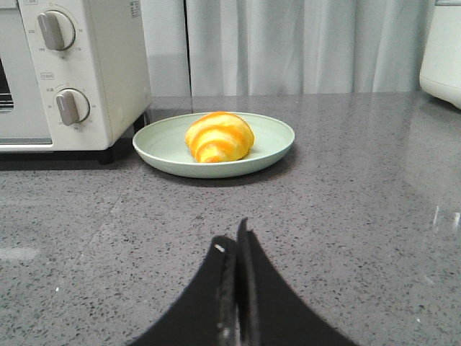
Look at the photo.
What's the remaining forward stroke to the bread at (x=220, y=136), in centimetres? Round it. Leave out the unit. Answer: 28
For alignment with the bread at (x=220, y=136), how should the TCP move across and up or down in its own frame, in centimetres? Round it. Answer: left by 1; down by 4
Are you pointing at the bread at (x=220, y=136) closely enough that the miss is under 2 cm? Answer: No
